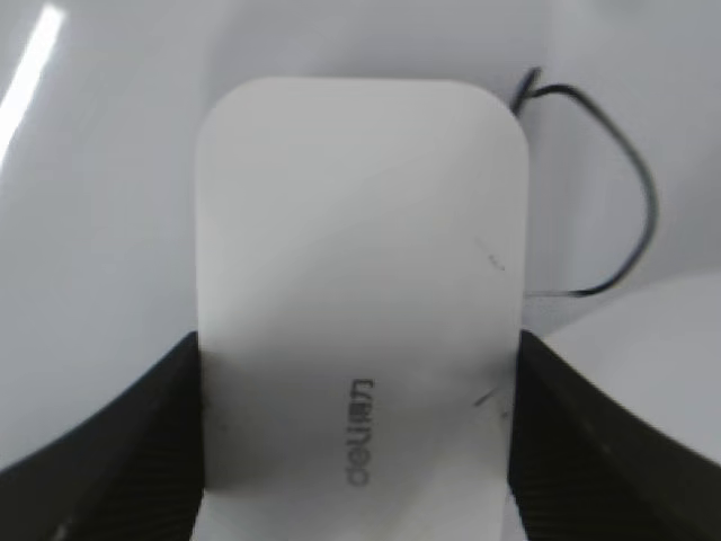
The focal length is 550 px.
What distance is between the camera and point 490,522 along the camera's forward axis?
108 mm

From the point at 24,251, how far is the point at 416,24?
0.344ft

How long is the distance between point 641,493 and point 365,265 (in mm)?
56

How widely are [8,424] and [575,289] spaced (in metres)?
0.147

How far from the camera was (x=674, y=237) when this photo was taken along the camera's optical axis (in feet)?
0.426

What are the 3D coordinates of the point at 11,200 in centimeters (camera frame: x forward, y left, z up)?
(12.9, 8.1, 1.2)

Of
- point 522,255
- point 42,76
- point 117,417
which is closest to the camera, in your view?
point 117,417

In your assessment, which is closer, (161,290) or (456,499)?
(456,499)

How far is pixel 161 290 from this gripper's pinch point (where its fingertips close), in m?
0.053

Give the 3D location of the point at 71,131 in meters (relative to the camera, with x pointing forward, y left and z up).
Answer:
(0.127, 0.066, 0.027)

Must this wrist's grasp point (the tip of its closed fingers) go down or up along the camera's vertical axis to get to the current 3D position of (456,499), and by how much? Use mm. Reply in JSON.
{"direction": "down", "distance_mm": 23}

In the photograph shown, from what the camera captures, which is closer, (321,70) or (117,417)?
(117,417)

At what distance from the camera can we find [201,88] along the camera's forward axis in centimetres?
12.4

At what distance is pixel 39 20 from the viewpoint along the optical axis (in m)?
0.121

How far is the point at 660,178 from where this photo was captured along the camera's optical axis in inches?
4.97

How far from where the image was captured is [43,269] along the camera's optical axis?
0.134m

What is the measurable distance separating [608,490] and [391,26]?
96mm

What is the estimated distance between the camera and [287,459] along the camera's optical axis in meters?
0.106

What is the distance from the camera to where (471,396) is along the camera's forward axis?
0.105m

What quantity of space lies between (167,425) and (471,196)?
65mm

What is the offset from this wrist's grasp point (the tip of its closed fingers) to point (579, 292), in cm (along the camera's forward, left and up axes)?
(1.4, -5.4, 1.5)

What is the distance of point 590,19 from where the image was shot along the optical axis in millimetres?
118

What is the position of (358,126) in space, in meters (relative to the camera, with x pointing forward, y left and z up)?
(0.101, 0.001, 0.022)

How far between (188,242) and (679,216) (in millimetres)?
115

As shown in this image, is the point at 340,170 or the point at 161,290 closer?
the point at 340,170

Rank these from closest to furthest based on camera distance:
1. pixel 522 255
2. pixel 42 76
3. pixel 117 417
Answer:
pixel 117 417, pixel 522 255, pixel 42 76

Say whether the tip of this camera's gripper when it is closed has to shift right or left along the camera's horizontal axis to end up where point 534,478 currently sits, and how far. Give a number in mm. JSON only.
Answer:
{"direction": "right", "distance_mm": 31}
